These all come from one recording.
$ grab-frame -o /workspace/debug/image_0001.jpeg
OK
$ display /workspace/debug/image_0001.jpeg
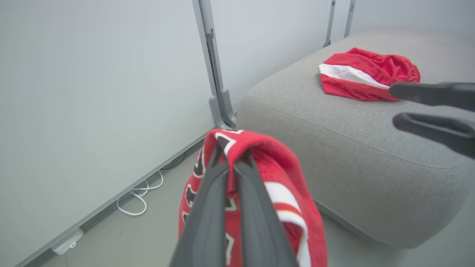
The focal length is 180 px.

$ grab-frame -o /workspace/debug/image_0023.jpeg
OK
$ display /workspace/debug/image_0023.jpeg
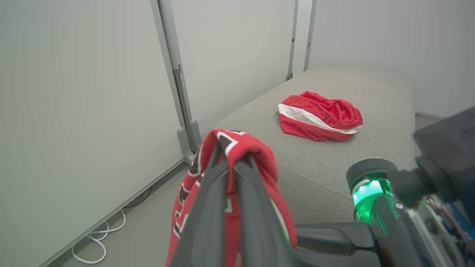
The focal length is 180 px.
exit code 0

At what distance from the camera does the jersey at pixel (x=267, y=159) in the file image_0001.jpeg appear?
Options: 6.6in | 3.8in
3.8in
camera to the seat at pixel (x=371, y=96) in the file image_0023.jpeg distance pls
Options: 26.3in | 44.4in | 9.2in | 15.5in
26.3in
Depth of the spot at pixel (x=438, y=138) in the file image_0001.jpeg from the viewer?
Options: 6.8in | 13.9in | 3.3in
3.3in
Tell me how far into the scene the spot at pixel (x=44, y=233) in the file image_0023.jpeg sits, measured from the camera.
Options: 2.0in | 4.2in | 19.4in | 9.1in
19.4in
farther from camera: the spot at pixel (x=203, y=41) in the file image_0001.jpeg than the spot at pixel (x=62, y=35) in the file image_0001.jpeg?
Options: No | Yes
Yes
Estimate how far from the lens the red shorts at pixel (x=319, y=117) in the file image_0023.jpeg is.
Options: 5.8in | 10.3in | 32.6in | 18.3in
18.3in
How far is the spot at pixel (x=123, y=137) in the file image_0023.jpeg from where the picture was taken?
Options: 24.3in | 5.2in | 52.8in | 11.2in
24.3in
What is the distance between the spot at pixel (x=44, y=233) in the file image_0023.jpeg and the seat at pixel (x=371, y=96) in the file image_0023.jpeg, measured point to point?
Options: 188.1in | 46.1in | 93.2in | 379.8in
46.1in
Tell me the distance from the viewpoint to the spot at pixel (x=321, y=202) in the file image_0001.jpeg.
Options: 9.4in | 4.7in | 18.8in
18.8in
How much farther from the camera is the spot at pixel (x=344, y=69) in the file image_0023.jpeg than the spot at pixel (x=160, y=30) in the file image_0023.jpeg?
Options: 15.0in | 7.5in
15.0in
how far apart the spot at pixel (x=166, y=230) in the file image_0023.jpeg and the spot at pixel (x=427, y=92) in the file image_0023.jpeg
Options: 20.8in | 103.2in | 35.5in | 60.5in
60.5in
